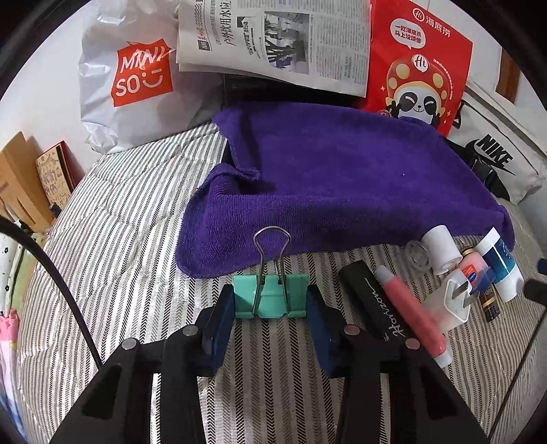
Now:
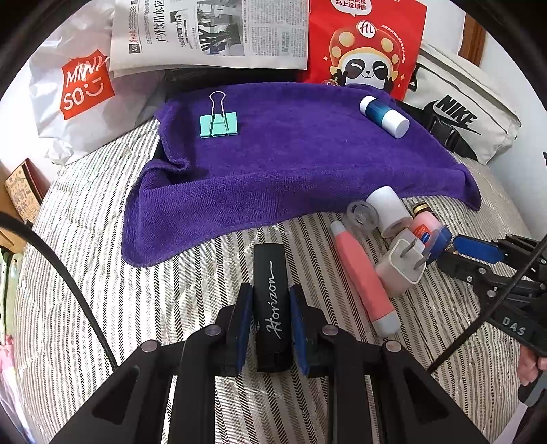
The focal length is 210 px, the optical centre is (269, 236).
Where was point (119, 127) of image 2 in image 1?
[172, 125]
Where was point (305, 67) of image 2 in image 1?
[364, 95]
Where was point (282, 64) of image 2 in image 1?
[343, 88]
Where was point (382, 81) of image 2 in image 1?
[430, 116]
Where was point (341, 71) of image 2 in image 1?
[395, 103]
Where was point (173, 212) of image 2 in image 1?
[247, 224]
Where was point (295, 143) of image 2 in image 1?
[358, 171]
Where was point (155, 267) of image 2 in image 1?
[213, 280]
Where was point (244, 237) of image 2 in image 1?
[315, 260]
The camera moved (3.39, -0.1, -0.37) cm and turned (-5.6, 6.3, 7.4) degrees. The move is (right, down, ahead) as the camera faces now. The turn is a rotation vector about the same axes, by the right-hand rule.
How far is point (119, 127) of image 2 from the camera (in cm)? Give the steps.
In image 1: (172, 125)
Lens distortion: too large to triangulate
Depth ≈ 22.0 cm
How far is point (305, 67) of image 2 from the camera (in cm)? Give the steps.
In image 1: (364, 95)
Lens distortion: too large to triangulate
Depth ≈ 23.5 cm
